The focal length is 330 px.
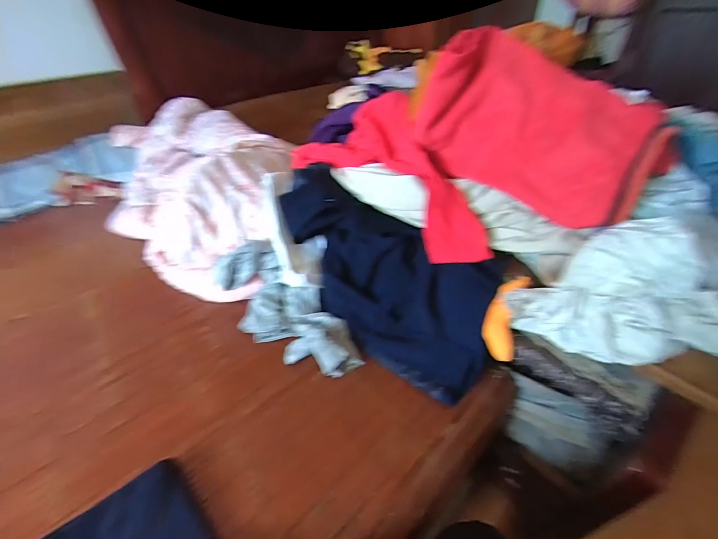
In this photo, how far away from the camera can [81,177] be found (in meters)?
1.212

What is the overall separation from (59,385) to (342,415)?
0.500m

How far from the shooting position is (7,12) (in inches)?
52.88

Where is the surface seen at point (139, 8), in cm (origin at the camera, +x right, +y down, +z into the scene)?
(-91.1, -108.2, 138.5)

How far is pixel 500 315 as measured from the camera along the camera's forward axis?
0.536m

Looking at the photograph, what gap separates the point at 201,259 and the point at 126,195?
2.031 feet

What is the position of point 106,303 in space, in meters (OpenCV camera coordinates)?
(-0.578, 0.079, 0.765)

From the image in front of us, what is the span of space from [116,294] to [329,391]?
0.578 meters

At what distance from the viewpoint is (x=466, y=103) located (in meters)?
0.590

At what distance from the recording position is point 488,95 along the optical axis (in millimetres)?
578

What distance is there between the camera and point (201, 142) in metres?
1.128

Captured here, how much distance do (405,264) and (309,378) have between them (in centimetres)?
28.0

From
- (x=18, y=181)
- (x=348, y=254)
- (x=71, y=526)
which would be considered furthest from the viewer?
(x=18, y=181)

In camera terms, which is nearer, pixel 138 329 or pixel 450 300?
pixel 450 300

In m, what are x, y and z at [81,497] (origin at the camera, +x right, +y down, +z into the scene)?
(-0.380, 0.313, 0.458)

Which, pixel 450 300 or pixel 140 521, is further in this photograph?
pixel 450 300

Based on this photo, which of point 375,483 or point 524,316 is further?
point 524,316

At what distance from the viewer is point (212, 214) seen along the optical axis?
0.722m

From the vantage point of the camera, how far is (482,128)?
0.601 metres

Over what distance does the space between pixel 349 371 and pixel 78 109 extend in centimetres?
188.6

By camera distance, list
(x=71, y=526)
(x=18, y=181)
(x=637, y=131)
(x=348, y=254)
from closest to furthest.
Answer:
1. (x=71, y=526)
2. (x=637, y=131)
3. (x=348, y=254)
4. (x=18, y=181)

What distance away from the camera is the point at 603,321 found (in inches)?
18.82

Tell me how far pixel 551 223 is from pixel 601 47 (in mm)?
2067
